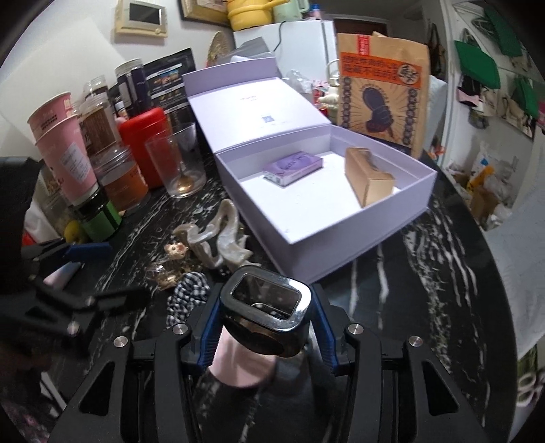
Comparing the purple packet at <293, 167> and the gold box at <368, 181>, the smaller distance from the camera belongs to the gold box.
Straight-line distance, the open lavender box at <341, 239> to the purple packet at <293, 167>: 18 centimeters.
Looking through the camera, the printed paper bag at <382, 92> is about 24 centimeters away.
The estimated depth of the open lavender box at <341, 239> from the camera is 16 centimeters.
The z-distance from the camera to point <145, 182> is 35 centimeters.
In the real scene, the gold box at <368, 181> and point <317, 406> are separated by 22 centimeters, point to point.
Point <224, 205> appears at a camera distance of 21 centimeters.
